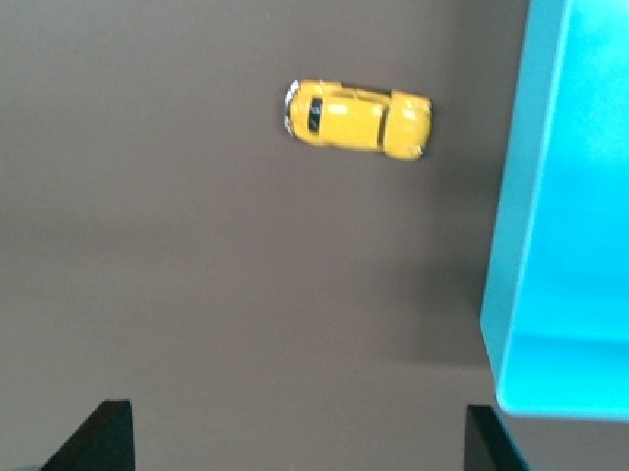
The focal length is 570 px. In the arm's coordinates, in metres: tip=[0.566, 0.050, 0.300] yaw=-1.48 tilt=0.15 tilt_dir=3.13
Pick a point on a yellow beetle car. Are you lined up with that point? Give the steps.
Yellow beetle car: at (340, 114)
Spot straight below the gripper: (330, 184)
Gap right in the picture ~ 0.009 m
Gap up in the picture ~ 0.060 m
Picture right, in the arm's axes = (cos(yaw), sin(yaw)) = (cos(-1.48), sin(-1.48)) = (0.091, -0.996)
Picture up, in the arm's axes = (-sin(yaw), cos(yaw)) = (0.996, 0.091)
Move = gap right * picture right + gap up * picture up = 0.009 * (0.091, -0.996) + 0.060 * (0.996, 0.091) = (0.061, -0.004) m
New position = tip + move = (0.566, 0.050) + (0.061, -0.004) = (0.627, 0.046) m
Length of the move = sqrt(0.061**2 + (-0.004)**2) = 0.061 m
Lined up (within 0.02 m)? 0.061 >= 0.02, so no
